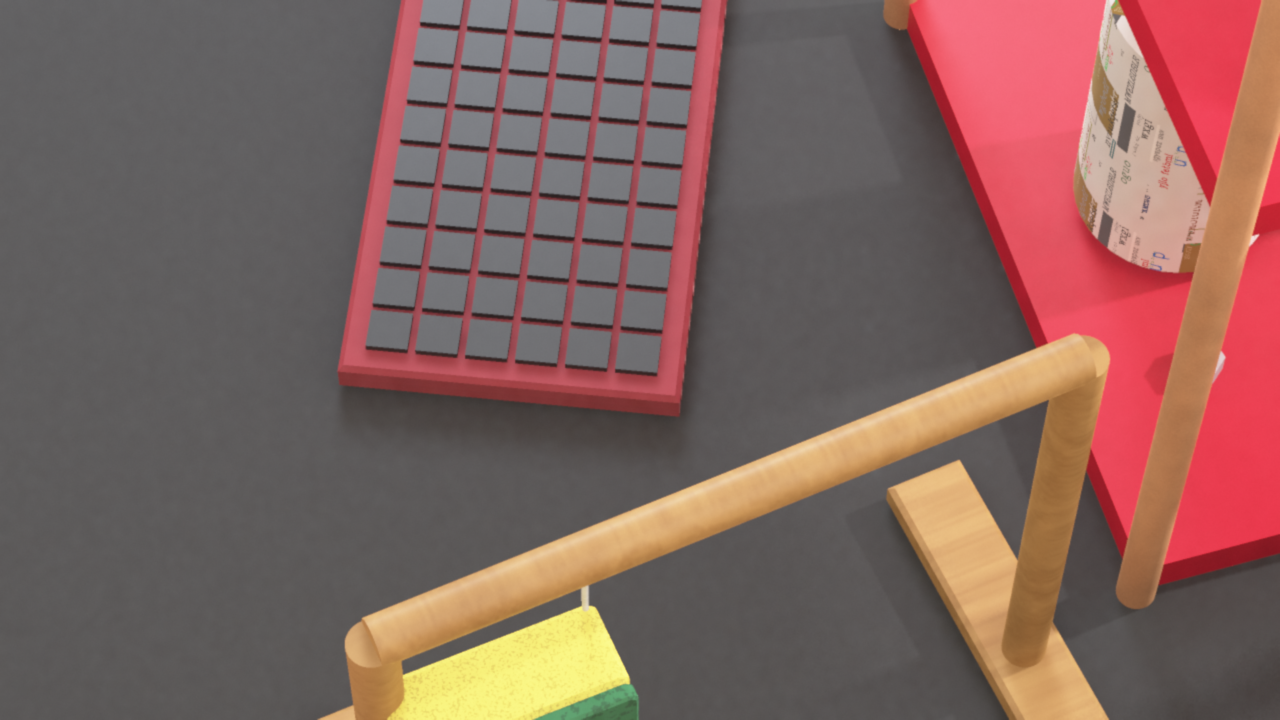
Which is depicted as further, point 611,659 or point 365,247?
point 365,247

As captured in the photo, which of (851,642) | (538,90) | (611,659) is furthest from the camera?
(538,90)

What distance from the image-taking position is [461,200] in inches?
56.32

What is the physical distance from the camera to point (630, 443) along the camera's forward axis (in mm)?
1395

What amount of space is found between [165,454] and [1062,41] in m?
0.391

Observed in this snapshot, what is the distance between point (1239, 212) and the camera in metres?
1.131

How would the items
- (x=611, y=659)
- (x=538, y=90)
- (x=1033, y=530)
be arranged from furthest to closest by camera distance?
(x=538, y=90) > (x=1033, y=530) > (x=611, y=659)

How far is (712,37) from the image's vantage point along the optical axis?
1.475 metres

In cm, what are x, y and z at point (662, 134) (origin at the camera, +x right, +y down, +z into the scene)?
(0.9, -8.8, 144.7)

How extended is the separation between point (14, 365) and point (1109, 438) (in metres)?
0.416

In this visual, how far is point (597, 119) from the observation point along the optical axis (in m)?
1.454

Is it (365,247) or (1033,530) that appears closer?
(1033,530)

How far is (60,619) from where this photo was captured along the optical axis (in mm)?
1355

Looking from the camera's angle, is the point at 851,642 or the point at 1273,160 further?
the point at 851,642

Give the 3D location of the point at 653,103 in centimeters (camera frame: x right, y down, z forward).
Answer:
(0.5, -10.1, 145.4)

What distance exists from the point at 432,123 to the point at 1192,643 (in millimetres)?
358

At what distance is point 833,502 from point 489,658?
0.268 m

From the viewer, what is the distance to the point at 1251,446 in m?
1.376

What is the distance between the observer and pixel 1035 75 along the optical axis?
4.798 feet

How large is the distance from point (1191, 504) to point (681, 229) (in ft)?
0.734

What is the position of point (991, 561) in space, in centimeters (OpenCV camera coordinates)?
(12.9, 7.4, 135.6)

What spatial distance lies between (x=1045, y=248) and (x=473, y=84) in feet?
0.769

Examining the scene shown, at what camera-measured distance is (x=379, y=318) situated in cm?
140.3
